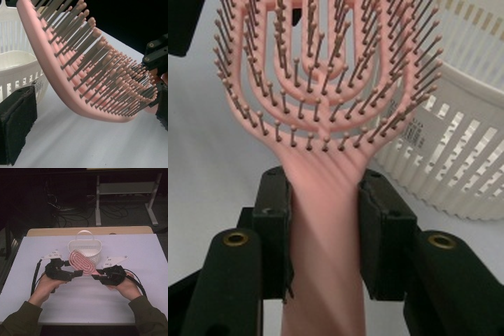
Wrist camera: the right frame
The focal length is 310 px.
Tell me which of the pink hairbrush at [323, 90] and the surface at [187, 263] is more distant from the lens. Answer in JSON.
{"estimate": "surface at [187, 263]"}

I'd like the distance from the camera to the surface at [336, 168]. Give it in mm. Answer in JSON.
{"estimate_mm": 88}

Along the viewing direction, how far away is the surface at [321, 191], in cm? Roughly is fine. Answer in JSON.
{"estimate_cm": 9}

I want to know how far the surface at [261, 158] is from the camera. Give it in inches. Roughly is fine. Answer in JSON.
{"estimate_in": 9}

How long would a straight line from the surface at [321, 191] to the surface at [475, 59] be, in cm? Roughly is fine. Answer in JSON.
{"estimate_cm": 29}

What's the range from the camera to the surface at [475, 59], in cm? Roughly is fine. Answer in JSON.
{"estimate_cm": 32}

